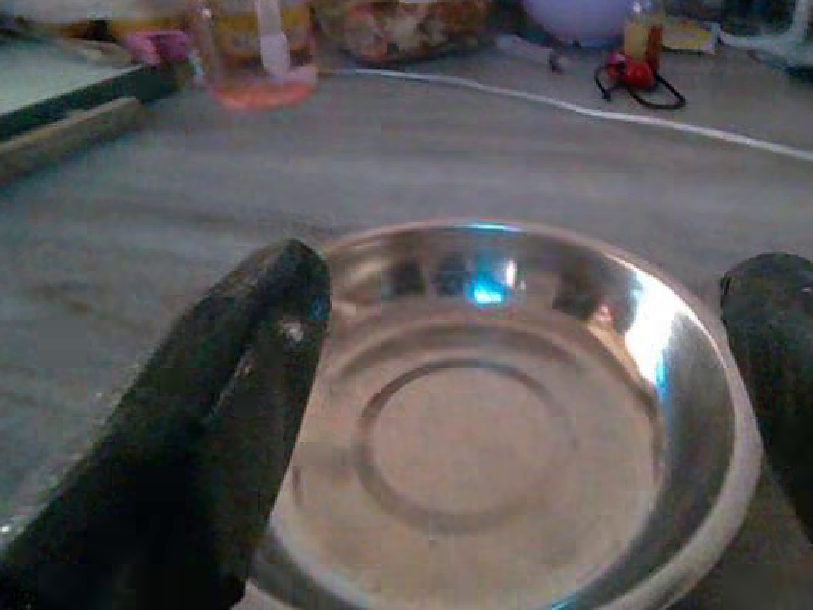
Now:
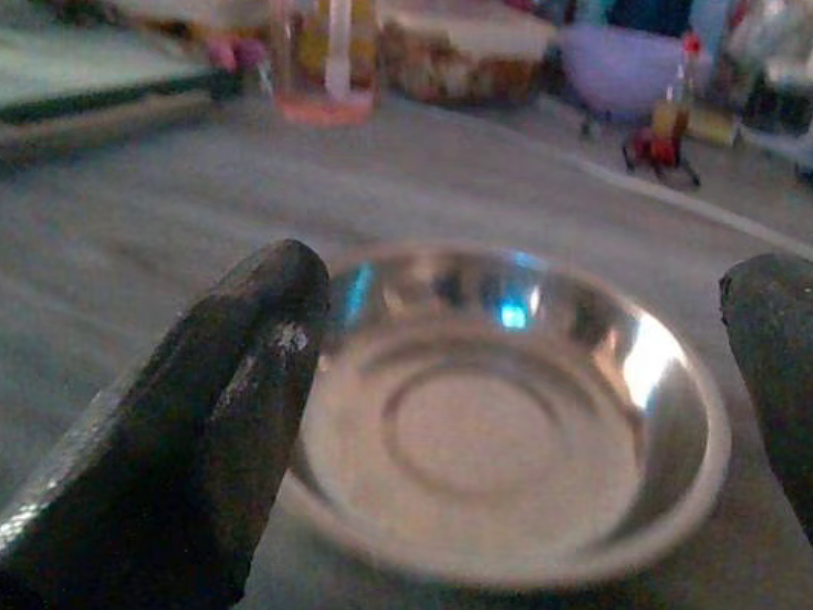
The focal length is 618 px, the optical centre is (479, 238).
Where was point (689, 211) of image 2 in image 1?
[677, 135]
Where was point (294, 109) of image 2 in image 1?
[232, 96]
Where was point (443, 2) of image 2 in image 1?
out of view
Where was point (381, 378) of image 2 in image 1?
[350, 395]
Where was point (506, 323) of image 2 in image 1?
[486, 304]
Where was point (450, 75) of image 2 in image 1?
[397, 31]
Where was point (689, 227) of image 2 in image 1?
[679, 152]
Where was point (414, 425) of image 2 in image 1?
[394, 446]
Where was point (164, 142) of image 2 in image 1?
[93, 160]
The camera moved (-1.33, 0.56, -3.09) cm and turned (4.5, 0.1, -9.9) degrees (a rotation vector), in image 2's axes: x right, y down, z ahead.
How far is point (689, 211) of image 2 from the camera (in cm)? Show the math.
Match in image 1: (677, 135)
Lens distortion: small
With the camera's turn undone = (677, 135) rotated by (-4.5, -0.1, 9.9) degrees = (685, 219)
Shift in y = 219 - 211 = 8 px, too small to triangulate
Depth by eye ~ 38.2 cm
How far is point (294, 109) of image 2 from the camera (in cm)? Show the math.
Match in image 1: (232, 96)
Lens distortion: small
With the camera's turn undone = (232, 96) rotated by (-4.5, -0.1, 9.9) degrees = (259, 106)
Shift in x = 259 - 294 = -35 px
Pixels from centre = 259 - 479 = -220 px
Depth = (focal length * move right - pixels from centre * move ahead) / shift = (618 * (-1.33) - (-220) * (-3.09)) / (-35) = (-821.94 - 679.8) / (-35) = -1501.74 / (-35) = 42.9 cm
